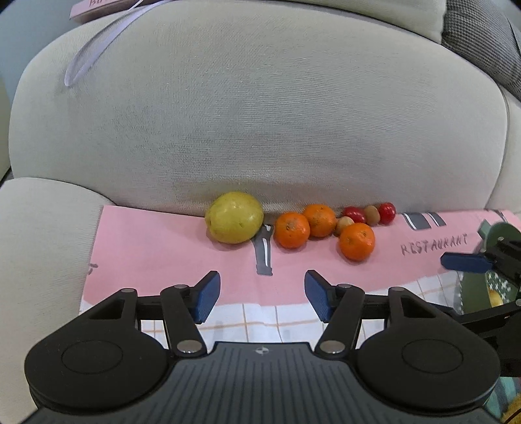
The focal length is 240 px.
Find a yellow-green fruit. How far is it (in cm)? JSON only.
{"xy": [234, 218], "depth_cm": 25.6}
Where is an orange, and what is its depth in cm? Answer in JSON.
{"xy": [292, 225], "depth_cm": 27.1}
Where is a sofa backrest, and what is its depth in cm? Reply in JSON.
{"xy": [293, 105], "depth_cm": 24.7}
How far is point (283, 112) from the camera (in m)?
0.25
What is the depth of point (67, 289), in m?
0.19
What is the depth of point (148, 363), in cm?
4.9
